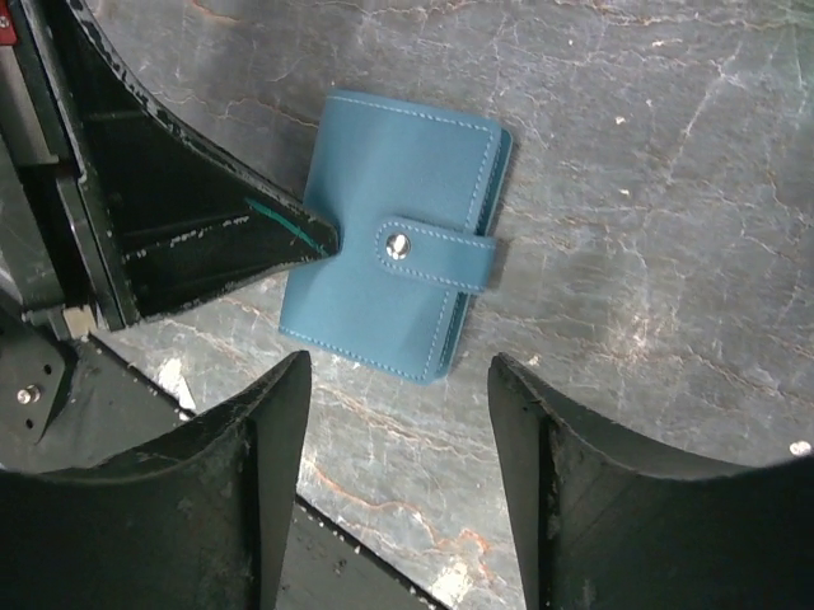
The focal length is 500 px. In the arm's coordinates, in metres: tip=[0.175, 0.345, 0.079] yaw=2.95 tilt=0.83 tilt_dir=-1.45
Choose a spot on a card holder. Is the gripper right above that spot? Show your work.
Card holder: pixel (396, 242)
Where the gripper would land: (437, 338)
Gap right in the image ≈ -0.015 m
Gap up in the image ≈ 0.038 m
Image right, in the arm's axes = (cos(yaw), sin(yaw)) = (cos(2.95), sin(2.95)) = (-0.982, 0.190)
Image up, in the arm's axes = (-sin(yaw), cos(yaw)) = (-0.190, -0.982)
Move = gap right × image right + gap up × image up = -0.015 × (-0.982, 0.190) + 0.038 × (-0.190, -0.982) = (0.008, -0.040) m
New position = tip + move = (0.175, 0.345) + (0.008, -0.040) = (0.183, 0.305) m
Distance to move = √(0.008² + (-0.040)²) = 0.041 m
Lined up (within 0.02 m)? 0.041 ≥ 0.02, so no
